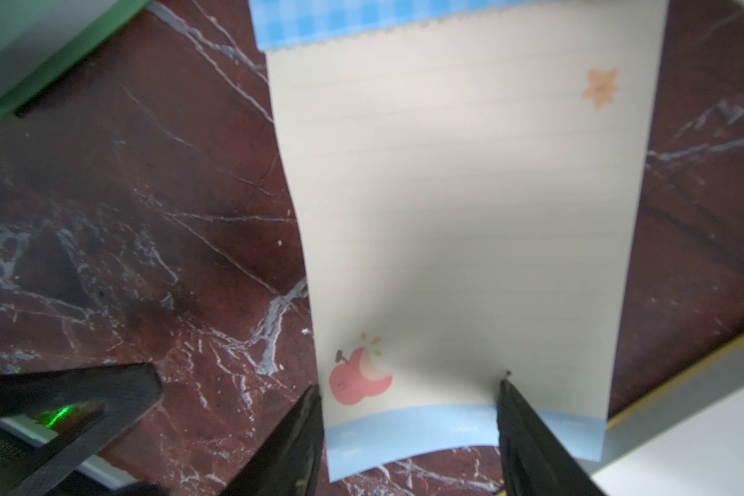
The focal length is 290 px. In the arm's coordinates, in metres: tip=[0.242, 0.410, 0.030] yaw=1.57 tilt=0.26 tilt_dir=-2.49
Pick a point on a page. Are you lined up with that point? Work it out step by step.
Page: pixel (462, 133)
Going straight down, the gripper lands at: (413, 380)
Error right in the image ≈ 0.014 m
Error up in the image ≈ 0.077 m
Image right, in the arm's axes = (cos(yaw), sin(yaw)) = (cos(1.57), sin(1.57)) = (0.001, 1.000)
Image up, in the arm's axes = (-sin(yaw), cos(yaw)) = (-1.000, 0.001)
Move = error right × image right + error up × image up = 0.014 × (0.001, 1.000) + 0.077 × (-1.000, 0.001) = (-0.077, 0.014) m
New position = tip + move = (0.242, 0.410) + (-0.077, 0.014) = (0.165, 0.424) m
Length of the move = √((-0.077)² + 0.014²) = 0.078 m
Lined up (within 0.02 m)? 0.078 ≥ 0.02, so no
